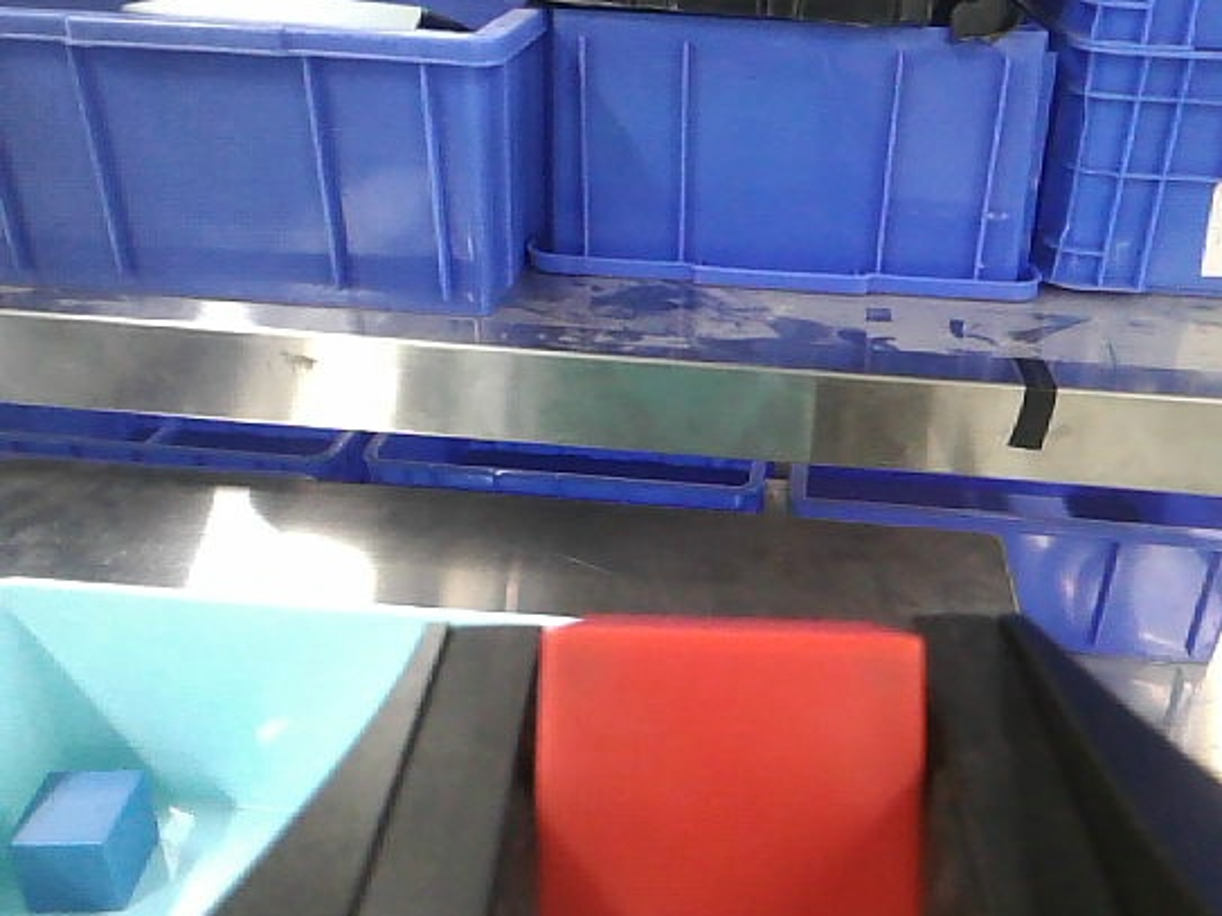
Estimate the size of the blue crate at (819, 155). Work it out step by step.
Actual size ~ 32.2 cm
Endpoints: (552, 144), (1038, 164)
Size in the image = sqrt((1038 - 552)**2 + (164 - 144)**2) = 486 px
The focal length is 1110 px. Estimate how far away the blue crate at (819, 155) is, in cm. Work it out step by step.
Depth = focal length * actual size / size in the image = 1110 * 32.2 / 486 = 73.5 cm
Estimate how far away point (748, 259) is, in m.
0.766
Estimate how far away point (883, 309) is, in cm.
72.8
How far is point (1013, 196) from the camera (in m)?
0.742
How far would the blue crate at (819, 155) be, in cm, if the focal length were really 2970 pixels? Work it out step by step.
Depth = focal length * actual size / size in the image = 2970 * 32.2 / 486 = 196.8 cm
